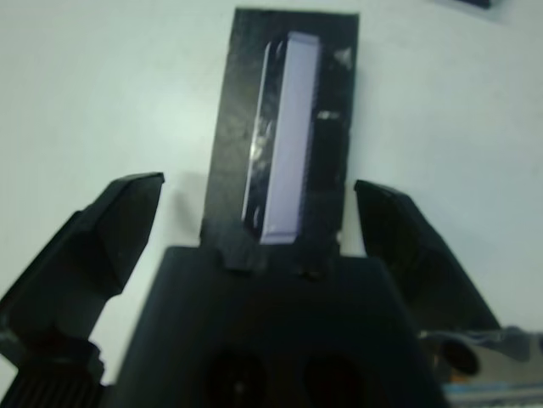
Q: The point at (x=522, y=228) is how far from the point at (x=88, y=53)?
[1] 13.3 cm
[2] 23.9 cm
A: [2]
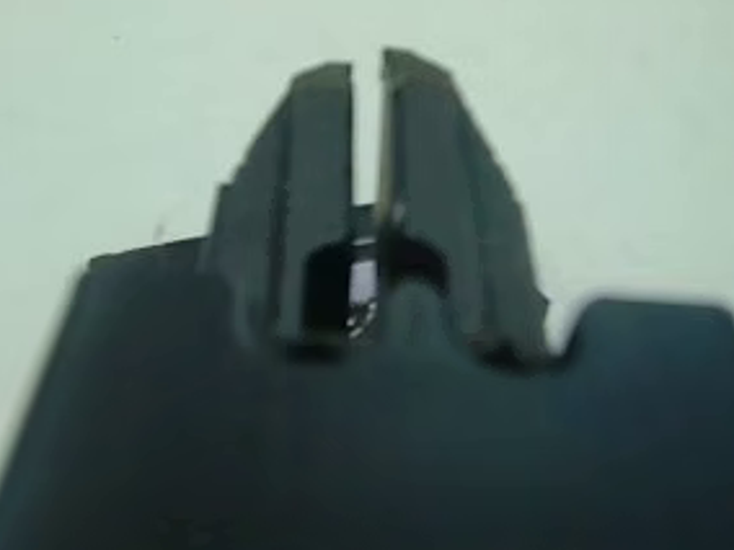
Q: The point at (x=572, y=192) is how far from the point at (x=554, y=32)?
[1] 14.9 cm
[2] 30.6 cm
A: [1]
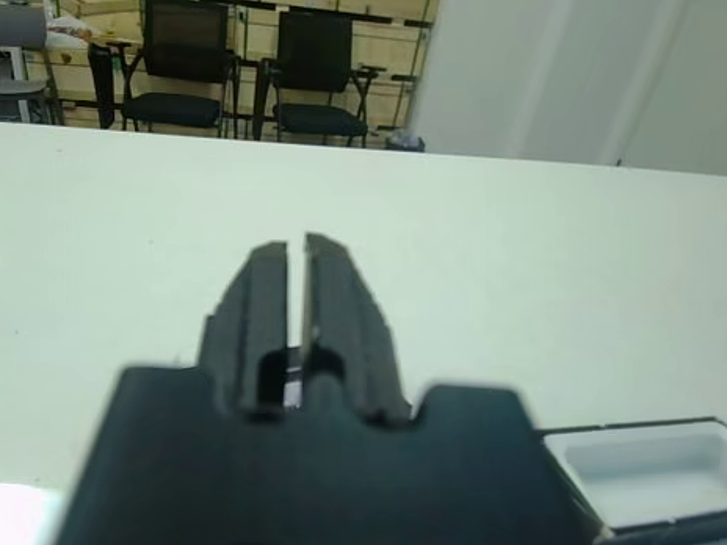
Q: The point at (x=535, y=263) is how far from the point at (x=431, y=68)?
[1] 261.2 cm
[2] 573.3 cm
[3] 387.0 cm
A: [1]
